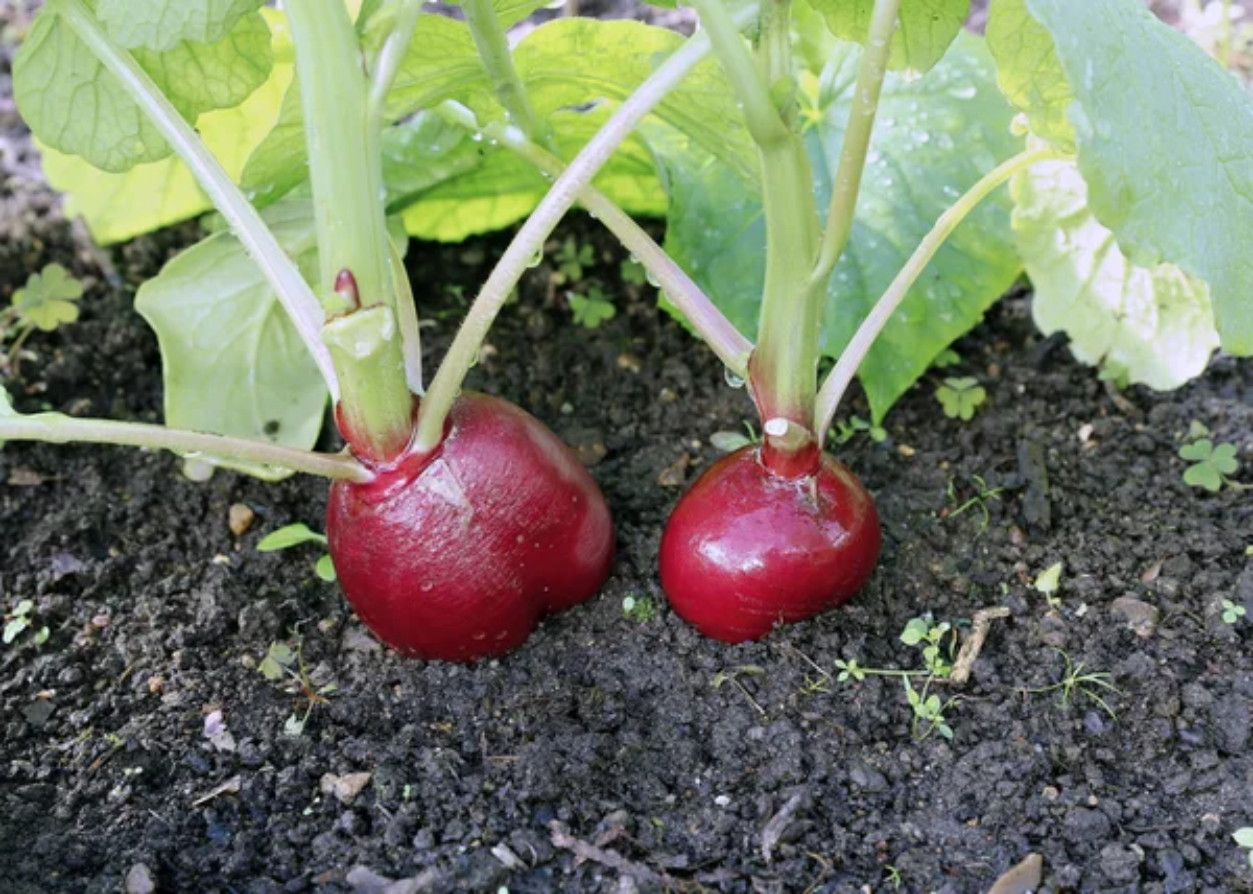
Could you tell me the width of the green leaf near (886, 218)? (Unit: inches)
2.7 in

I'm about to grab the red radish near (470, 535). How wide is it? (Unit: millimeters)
47 mm

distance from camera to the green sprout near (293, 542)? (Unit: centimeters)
40.6 cm

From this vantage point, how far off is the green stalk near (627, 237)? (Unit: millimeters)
376 mm

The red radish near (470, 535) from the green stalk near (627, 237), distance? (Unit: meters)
0.059 m

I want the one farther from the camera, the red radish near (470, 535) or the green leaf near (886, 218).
the green leaf

